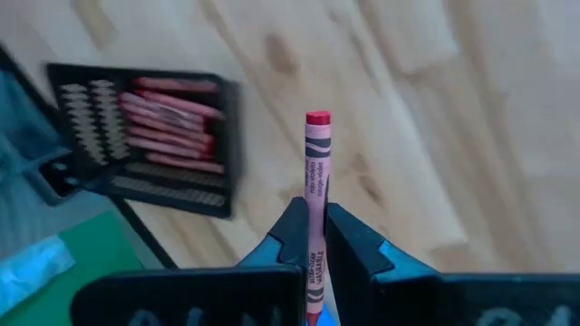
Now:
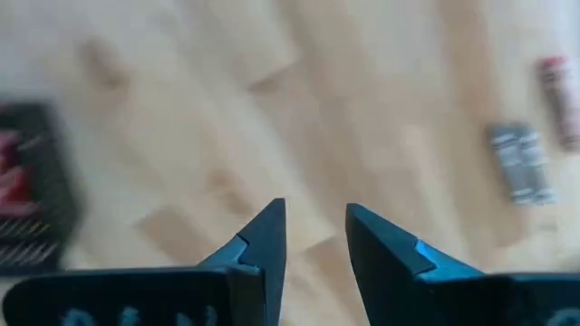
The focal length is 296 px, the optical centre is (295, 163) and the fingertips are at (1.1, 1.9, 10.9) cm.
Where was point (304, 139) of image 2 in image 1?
[450, 135]
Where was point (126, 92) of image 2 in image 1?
[294, 80]
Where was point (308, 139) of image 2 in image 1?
[455, 136]
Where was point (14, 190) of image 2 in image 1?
[204, 152]
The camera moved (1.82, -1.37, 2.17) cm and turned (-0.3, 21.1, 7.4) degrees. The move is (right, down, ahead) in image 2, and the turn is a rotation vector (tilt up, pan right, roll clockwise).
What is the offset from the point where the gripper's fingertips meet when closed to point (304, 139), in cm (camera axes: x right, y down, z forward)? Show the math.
Same point in image 1: (450, 135)
Lens distortion: small, but the shift is too small to rely on once the turn is undone
Estimated depth ≈ 21.7 cm
Right of the camera = (x - centre x) · depth / focal length = (304 - 295) · 21.7 / 296 = 0.7 cm
Down from the camera = (y - centre y) · depth / focal length = (139 - 163) · 21.7 / 296 = -1.8 cm
From the fingertips = (right, down, depth) - fingertips = (0.7, -1.8, 21.7) - (1.1, 1.9, 10.9) = (-0.4, -3.7, 10.8) cm
Would the fingertips close on that exact spot? no
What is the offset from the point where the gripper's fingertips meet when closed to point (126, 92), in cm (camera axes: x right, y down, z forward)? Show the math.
Same point in image 1: (294, 80)
Lens distortion: too large to triangulate
Estimated depth ≈ 18.8 cm
Right of the camera = (x - centre x) · depth / focal length = (126 - 295) · 18.8 / 296 = -10.7 cm
Down from the camera = (y - centre y) · depth / focal length = (92 - 163) · 18.8 / 296 = -4.5 cm
From the fingertips = (right, down, depth) - fingertips = (-10.7, -4.5, 18.8) - (1.1, 1.9, 10.9) = (-11.8, -6.4, 7.9) cm
Would the fingertips close on that exact spot? no
